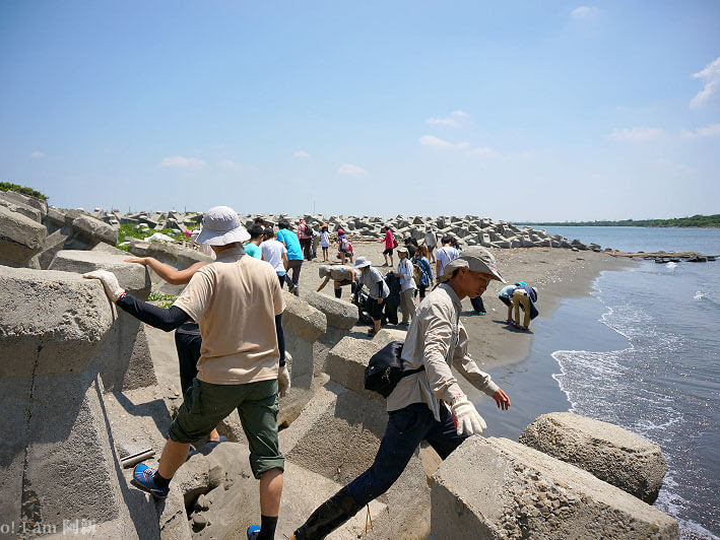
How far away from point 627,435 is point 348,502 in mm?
1712

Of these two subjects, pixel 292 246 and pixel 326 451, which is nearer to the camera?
pixel 326 451

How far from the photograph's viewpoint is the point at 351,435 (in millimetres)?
3099

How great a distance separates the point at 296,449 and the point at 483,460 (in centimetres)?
144

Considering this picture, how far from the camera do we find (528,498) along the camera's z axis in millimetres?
1909

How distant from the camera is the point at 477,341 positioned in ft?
29.7

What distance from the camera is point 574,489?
6.16 feet

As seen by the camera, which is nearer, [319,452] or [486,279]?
[486,279]

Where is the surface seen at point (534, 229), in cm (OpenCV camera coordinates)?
(1605, -367, 4197)

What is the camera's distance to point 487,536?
1.91 m

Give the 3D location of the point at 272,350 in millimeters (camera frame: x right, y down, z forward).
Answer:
(-446, 413, 2321)

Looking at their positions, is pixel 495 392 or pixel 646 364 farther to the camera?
pixel 646 364

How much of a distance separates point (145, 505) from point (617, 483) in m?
2.42

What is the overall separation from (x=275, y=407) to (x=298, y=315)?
185 cm

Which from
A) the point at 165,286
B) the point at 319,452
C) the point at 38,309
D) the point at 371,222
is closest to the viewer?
the point at 38,309

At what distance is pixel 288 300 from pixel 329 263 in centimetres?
1396

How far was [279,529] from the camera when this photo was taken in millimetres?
2524

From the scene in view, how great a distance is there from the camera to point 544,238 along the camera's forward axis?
3812 cm

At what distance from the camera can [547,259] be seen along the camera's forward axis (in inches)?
1113

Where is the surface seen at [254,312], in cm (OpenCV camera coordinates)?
(-53, 21, 227)

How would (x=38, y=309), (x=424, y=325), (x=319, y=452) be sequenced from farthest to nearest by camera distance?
(x=319, y=452), (x=424, y=325), (x=38, y=309)

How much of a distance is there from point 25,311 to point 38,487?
63 cm

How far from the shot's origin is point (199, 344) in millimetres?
3000
